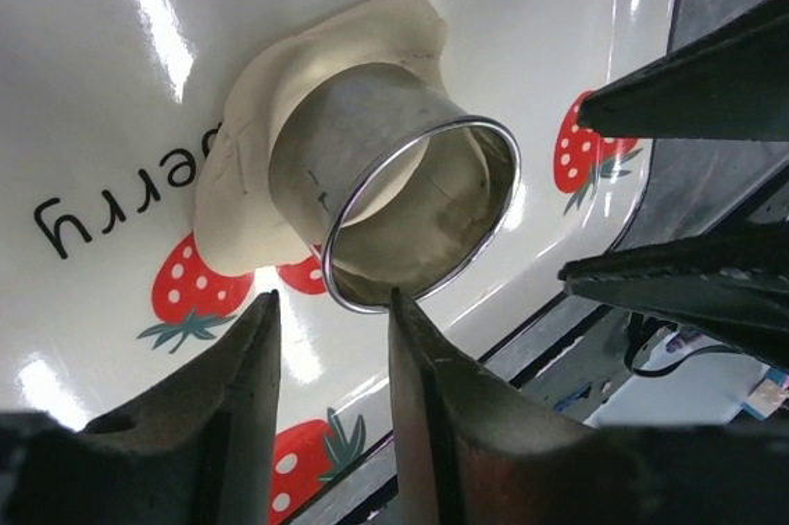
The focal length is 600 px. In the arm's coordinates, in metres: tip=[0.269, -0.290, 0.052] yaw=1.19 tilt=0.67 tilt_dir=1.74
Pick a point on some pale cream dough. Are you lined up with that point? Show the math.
Pale cream dough: pixel (392, 31)
Where the gripper would land if lowered straight down: (330, 299)
Gap right in the picture ~ 0.041 m
Gap up in the picture ~ 0.054 m
Picture right, in the arm's axes = (cos(yaw), sin(yaw)) = (cos(1.19), sin(1.19)) = (0.372, 0.928)
Picture up, in the arm's axes = (-sin(yaw), cos(yaw)) = (-0.928, 0.372)
Move = gap right * picture right + gap up * picture up = 0.041 * (0.372, 0.928) + 0.054 * (-0.928, 0.372) = (-0.035, 0.058) m
Goal = tip + move = (0.269, -0.290) + (-0.035, 0.058) = (0.234, -0.232) m
Length of the move = sqrt((-0.035)**2 + 0.058**2) = 0.068 m
Lined up (within 0.02 m)? 0.068 >= 0.02, so no
